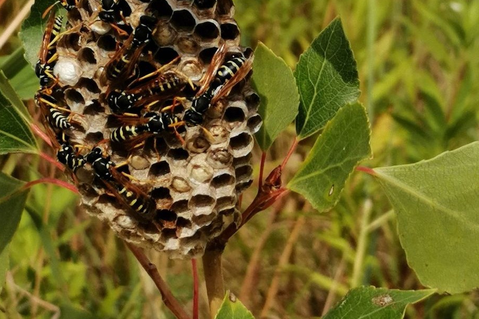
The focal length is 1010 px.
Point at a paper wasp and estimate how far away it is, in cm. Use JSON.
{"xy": [216, 83], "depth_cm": 17.9}
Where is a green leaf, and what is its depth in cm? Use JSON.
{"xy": [324, 79], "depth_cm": 19.6}
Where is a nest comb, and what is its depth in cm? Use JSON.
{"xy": [165, 157], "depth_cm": 18.4}
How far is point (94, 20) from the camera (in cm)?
18.2
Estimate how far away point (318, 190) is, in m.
0.177
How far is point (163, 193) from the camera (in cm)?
18.4
